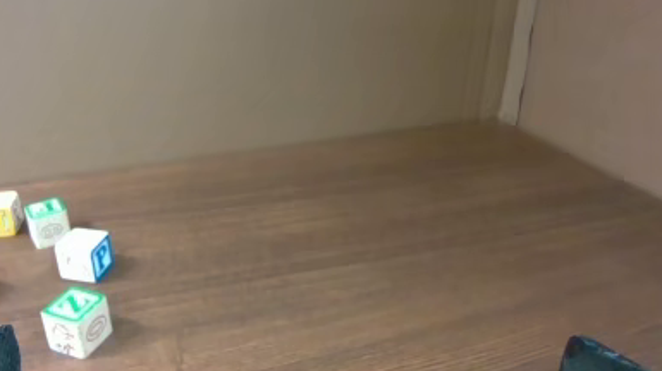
Looking at this photo, would you say the spot at pixel (x=551, y=308) is nearer to the camera than the spot at pixel (x=281, y=193)? (Y/N)

Y.

Looking at this photo, would you say the spot at pixel (x=329, y=179) is nearer to the camera than the spot at pixel (x=167, y=347)? (Y/N)

N.

Looking at this photo, would you say the spot at pixel (x=358, y=227) is nearer to the camera than the spot at pixel (x=568, y=126)? (Y/N)

Y.

Estimate how far from the lens the spot at pixel (x=231, y=208) is. In cm, please.

52.3

Measure the spot at pixel (x=358, y=227) to the spot at pixel (x=329, y=179), straight line. In cm, please.

9.9

